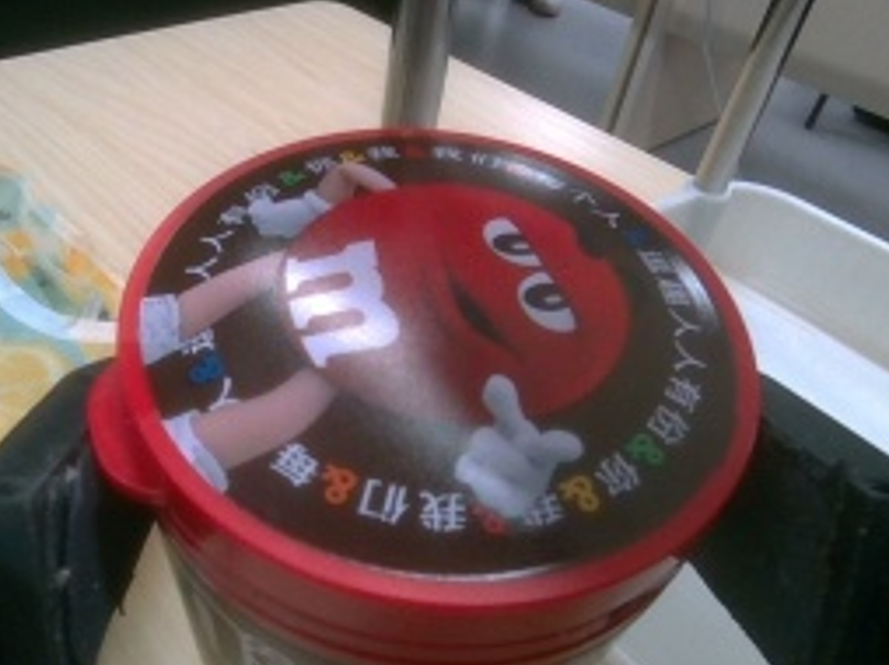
Question: How wide do my fingers need to spread to hold the red lid? In centimetres, please.
Answer: 6 centimeters

